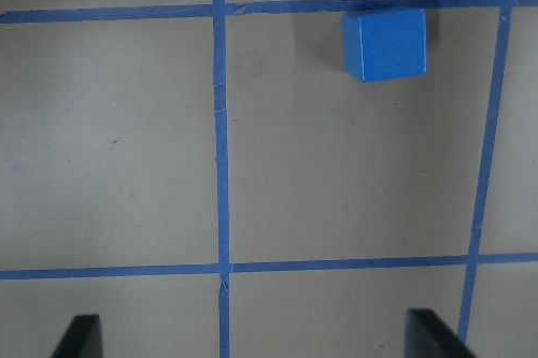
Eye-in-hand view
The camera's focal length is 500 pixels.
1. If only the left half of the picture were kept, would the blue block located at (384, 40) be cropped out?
yes
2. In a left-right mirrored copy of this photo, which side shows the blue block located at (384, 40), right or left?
left
